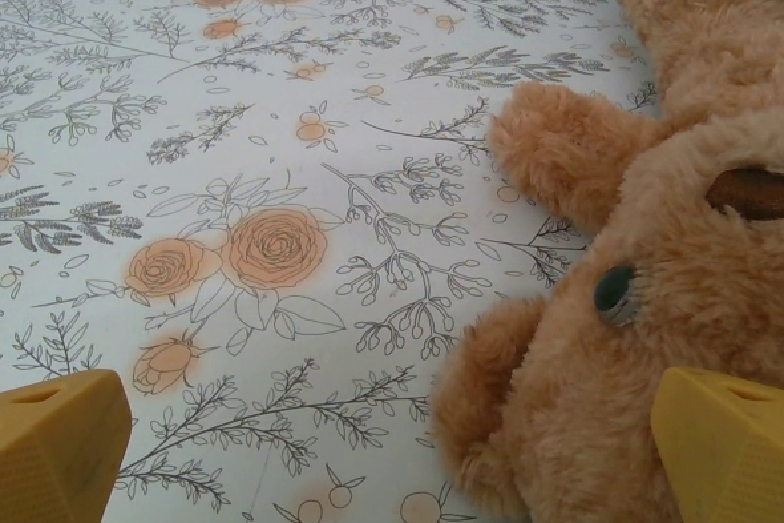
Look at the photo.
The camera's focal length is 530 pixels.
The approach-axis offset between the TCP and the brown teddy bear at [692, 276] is 0.011 meters.
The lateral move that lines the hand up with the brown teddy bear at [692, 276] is 0.055 meters right.
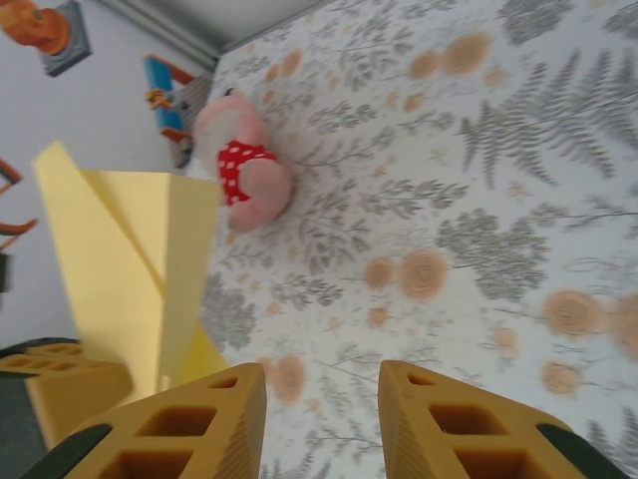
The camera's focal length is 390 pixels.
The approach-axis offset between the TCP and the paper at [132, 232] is 0.106 meters.
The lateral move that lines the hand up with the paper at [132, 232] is 0.093 meters left.
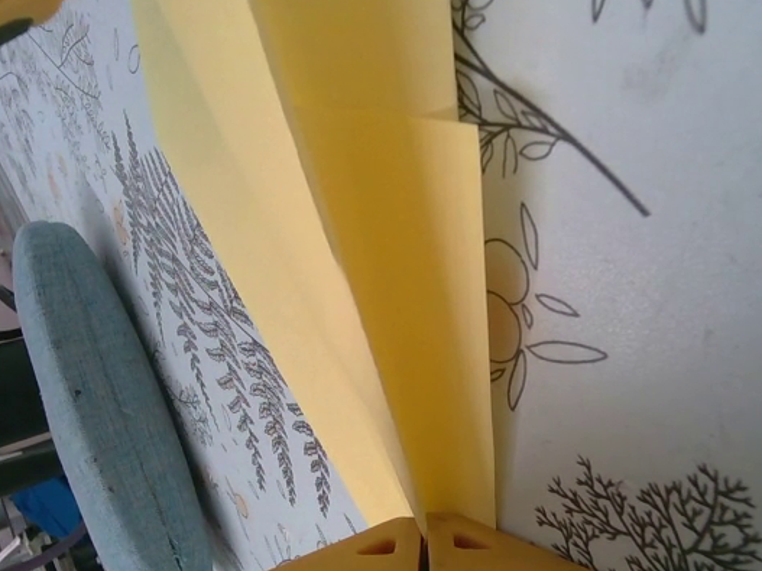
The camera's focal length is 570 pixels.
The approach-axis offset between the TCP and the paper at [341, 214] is 0.009 meters.
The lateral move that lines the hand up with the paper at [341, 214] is 0.012 meters left.
